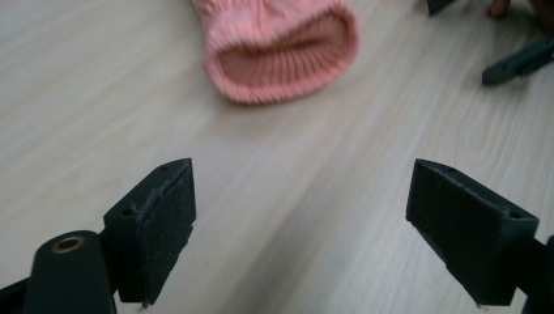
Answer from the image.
[INFO] farther from camera (point 423,25 vs the grey-palmed glove seen at 277,55): Point 423,25
[INFO] sensor-to-table seen at 79,98 distance: 7 inches
[INFO] depth of point 263,56: 7 inches
[INFO] point 552,140-point 137,168 closer to camera: Point 137,168
[INFO] camera depth of point 282,49: 7 inches
[INFO] depth of point 18,77: 7 inches
